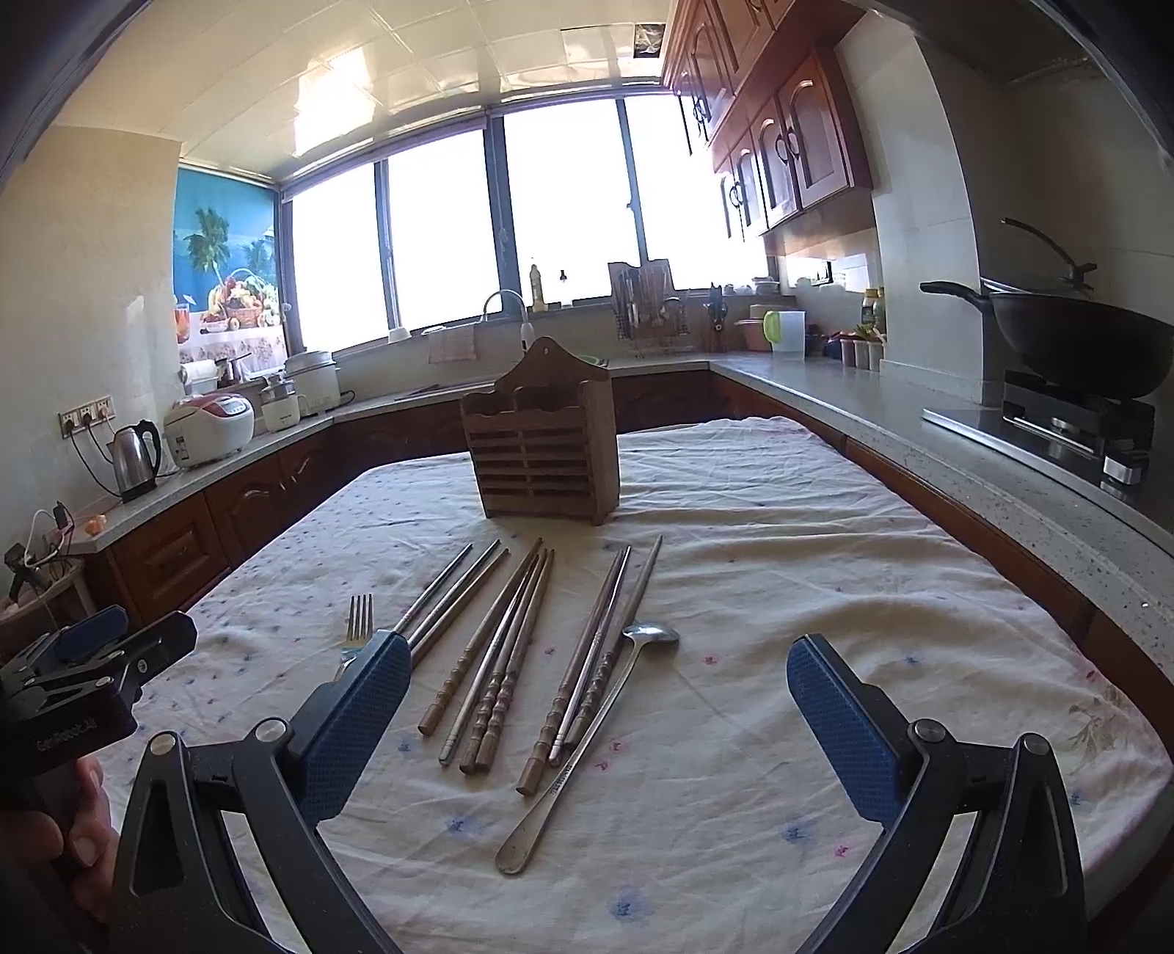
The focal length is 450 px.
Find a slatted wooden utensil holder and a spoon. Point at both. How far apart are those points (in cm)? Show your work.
Slatted wooden utensil holder: at (540, 435), depth: about 43.3 cm
Spoon: at (519, 846), depth: about 14.6 cm
Offset in the image plane: about 20.9 cm
Depth offset = 43.3 - 14.6 = 28.7 cm
Distance = sqrt(offset in the image plane^2 + depth offset^2) = sqrt(20.9^2 + 28.7^2) = 35.5 cm
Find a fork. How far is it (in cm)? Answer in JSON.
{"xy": [360, 624], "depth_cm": 31.3}
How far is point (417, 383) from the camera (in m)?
2.026
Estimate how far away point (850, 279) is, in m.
1.265
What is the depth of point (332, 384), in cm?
182.0
